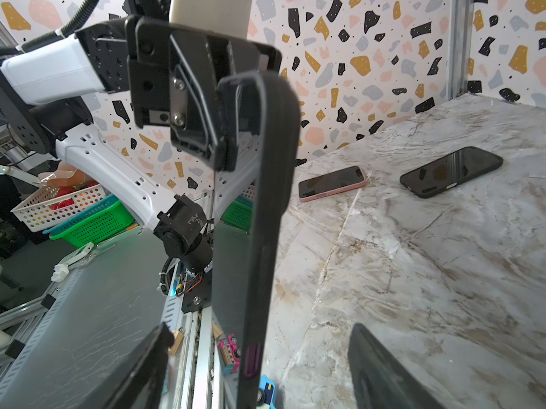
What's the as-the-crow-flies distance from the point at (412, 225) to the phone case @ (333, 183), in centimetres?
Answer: 18.6 centimeters
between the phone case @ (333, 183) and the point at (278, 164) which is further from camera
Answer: the phone case @ (333, 183)
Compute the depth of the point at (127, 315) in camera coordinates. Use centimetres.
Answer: 47.3 centimeters
